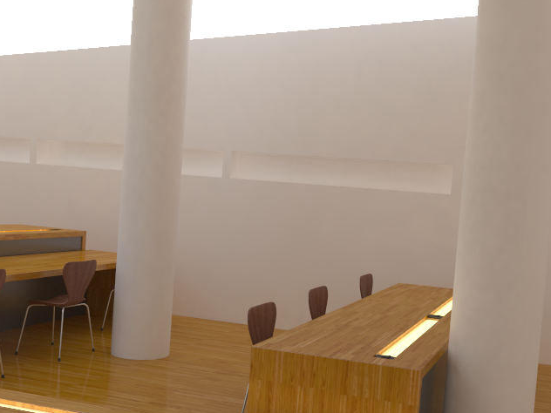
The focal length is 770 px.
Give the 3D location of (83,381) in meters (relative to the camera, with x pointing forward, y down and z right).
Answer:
(4.96, 1.11, -1.22)

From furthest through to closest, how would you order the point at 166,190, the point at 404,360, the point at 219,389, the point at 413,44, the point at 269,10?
the point at 269,10
the point at 413,44
the point at 166,190
the point at 219,389
the point at 404,360

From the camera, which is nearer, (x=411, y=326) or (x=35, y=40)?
(x=411, y=326)

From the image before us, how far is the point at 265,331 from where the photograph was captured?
4134mm

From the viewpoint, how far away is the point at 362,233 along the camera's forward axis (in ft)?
22.9

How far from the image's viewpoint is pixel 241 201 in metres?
7.41

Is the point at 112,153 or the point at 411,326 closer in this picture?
the point at 411,326

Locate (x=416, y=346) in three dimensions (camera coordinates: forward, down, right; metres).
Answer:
(3.65, 0.67, 0.67)

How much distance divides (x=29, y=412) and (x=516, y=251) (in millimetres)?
2301

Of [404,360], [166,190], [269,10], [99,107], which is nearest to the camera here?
[404,360]

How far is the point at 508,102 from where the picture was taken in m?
3.43

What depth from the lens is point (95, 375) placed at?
16.8 ft

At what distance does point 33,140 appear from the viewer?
8249 mm

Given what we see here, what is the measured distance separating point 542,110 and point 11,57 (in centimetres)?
641

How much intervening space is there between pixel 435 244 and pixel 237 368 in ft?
7.30

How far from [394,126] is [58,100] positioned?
353 cm

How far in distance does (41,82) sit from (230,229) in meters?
2.61

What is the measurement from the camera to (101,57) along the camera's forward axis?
7966 mm

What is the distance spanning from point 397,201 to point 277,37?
1914mm

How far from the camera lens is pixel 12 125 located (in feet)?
27.4

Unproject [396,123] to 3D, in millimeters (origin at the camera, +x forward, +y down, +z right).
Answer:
(6880, -743, 1080)

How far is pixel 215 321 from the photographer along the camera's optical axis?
742 cm

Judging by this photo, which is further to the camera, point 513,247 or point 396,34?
point 396,34
